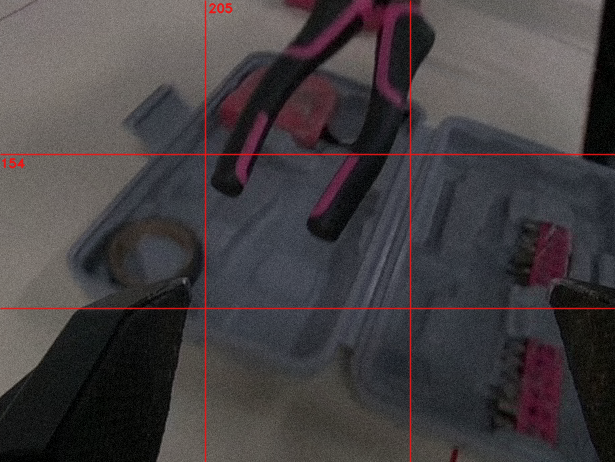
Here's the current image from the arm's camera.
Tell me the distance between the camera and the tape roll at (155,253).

245 mm

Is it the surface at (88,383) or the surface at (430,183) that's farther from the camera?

The surface at (430,183)

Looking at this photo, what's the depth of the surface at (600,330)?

83 mm

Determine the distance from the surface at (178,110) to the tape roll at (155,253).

89 mm

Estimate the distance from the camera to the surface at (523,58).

418 mm

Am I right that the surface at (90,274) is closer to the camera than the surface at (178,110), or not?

Yep

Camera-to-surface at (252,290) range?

242 mm

